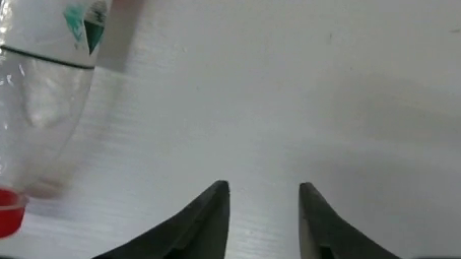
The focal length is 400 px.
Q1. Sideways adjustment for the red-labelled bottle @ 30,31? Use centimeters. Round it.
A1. Left by 11 centimeters

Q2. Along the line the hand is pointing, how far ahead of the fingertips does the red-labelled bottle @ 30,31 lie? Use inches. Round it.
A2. 3 inches

